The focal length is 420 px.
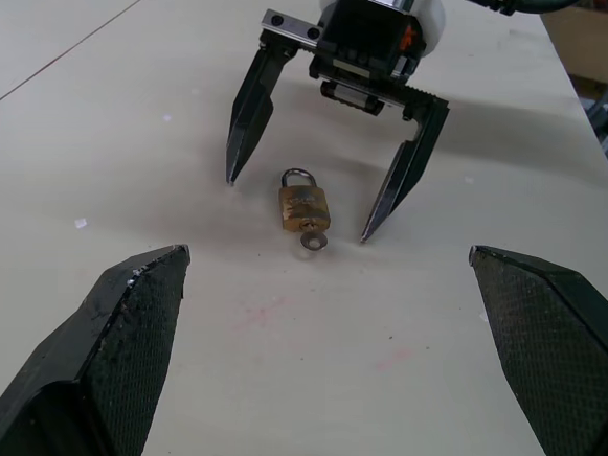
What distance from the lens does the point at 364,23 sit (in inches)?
6.60

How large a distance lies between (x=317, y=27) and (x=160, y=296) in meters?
0.149

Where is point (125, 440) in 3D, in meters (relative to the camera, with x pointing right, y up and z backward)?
(-0.029, -0.034, -0.065)

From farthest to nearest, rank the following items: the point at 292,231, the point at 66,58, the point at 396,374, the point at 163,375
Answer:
1. the point at 66,58
2. the point at 292,231
3. the point at 396,374
4. the point at 163,375

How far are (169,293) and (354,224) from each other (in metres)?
0.128

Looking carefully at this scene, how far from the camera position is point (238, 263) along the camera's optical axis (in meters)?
0.181

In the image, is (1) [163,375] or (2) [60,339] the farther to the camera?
(1) [163,375]

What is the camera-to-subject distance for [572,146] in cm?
27.2

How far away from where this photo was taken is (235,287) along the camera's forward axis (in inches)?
6.78

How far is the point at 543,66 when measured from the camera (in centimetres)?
35.7

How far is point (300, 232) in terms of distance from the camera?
0.641 feet

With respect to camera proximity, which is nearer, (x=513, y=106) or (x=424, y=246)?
(x=424, y=246)

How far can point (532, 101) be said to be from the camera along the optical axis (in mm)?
310

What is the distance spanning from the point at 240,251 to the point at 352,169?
8.2 cm

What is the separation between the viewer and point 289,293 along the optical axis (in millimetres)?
173

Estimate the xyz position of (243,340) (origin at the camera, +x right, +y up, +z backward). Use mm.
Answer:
(-23, -42, -155)

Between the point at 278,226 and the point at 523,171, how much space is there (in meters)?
0.153

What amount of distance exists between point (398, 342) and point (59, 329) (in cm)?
12.5

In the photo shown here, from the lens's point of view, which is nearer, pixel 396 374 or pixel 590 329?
pixel 590 329

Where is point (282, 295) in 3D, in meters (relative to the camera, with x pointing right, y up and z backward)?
(-0.009, -0.028, -0.172)

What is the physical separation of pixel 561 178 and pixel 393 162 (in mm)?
120

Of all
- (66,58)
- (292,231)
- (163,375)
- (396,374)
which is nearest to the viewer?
(163,375)

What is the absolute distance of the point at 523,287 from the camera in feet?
0.264
